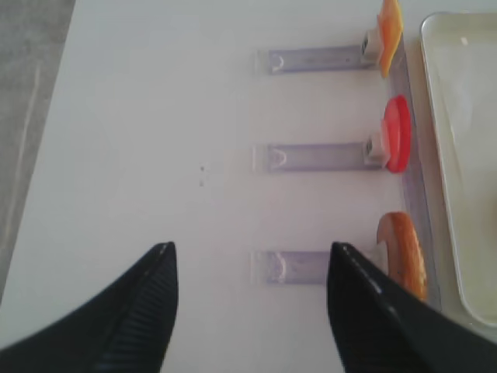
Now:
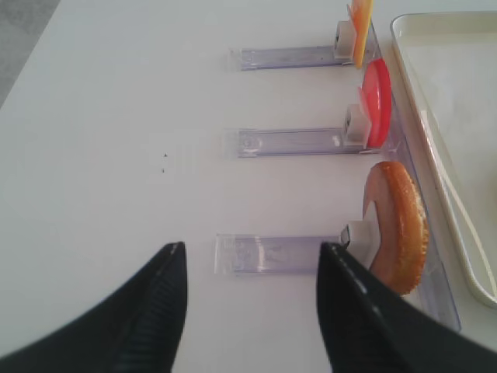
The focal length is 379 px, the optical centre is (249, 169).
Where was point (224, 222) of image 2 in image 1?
[257, 236]
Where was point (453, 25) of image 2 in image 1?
[485, 22]
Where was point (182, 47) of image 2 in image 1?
[211, 44]
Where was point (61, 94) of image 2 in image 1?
[103, 99]
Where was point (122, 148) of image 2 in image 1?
[165, 160]
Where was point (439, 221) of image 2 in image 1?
[441, 240]
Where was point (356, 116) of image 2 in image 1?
[377, 146]
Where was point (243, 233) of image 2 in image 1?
[274, 247]
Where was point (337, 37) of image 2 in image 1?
[365, 43]
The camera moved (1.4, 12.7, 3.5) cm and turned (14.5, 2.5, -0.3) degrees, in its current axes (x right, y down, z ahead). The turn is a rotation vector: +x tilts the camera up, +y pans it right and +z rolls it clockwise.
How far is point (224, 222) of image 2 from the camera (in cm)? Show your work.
Same point in image 1: (257, 236)
Lens distortion: small
Corrected for the turn = (257, 236) rotated by (-14.5, -2.5, 0.3) degrees = (240, 342)
Disparity in y = 342 - 222 = 120 px
Pixels from centre = 342 - 169 = 173 px
Depth = (focal length · move down - pixels from centre · move ahead) / disparity = (379 · 12.7 - 173 · 3.5) / 120 = (4813.3 - 605.5) / 120 = 4207.8 / 120 = 35.1 cm
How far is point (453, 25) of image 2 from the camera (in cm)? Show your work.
Same point in image 1: (485, 22)
Lens distortion: small
Corrected for the turn = (485, 22) rotated by (-14.5, -2.5, 0.3) degrees = (450, 128)
Disparity in y = 128 - 25 = 103 px
Pixels from centre = 128 - 169 = -41 px
Depth = (focal length · move down - pixels from centre · move ahead) / disparity = (379 · 12.7 - (-41) · 3.5) / 103 = (4813.3 - (-143.5)) / 103 = 4956.8 / 103 = 48.1 cm
